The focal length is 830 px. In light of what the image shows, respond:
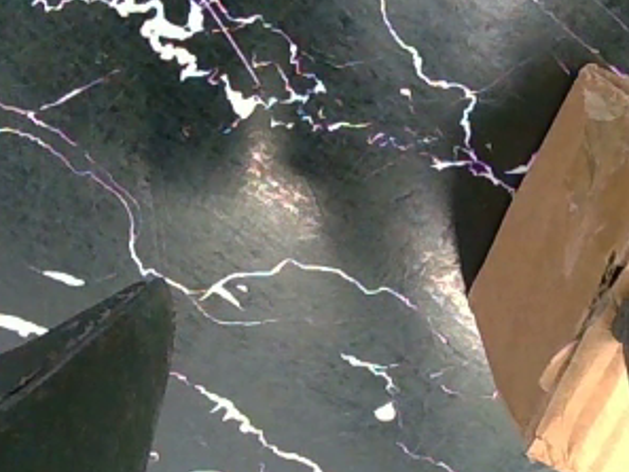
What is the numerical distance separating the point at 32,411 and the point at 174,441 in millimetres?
153

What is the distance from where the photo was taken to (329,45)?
20.0 centimetres

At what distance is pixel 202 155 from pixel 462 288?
0.255 feet

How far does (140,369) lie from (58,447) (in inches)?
1.20

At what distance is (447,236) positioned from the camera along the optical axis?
0.716ft

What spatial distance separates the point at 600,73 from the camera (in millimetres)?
193

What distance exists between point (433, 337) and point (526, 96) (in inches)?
2.83

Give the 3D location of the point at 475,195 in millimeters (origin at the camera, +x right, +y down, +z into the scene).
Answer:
(42, -11, 214)

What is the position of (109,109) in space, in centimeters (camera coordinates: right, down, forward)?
(-5.0, -3.1, 20.8)

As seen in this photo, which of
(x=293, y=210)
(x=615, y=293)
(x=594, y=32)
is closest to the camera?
(x=615, y=293)

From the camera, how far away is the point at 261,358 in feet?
0.768

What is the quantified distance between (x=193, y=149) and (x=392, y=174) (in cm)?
5.1

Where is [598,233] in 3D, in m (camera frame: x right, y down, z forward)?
(0.055, 0.000, 0.156)

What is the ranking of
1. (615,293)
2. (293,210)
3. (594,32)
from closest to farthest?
(615,293) < (594,32) < (293,210)

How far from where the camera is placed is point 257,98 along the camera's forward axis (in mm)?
206

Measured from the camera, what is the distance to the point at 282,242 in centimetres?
22.0

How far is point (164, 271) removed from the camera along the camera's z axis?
22.5cm

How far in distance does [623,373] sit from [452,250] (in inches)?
2.91

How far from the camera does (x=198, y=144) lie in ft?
0.693

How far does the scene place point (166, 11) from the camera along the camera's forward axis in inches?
7.82

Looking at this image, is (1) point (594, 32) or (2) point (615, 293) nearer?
(2) point (615, 293)

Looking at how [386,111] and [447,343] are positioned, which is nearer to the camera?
[386,111]

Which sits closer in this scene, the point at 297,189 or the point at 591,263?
the point at 591,263
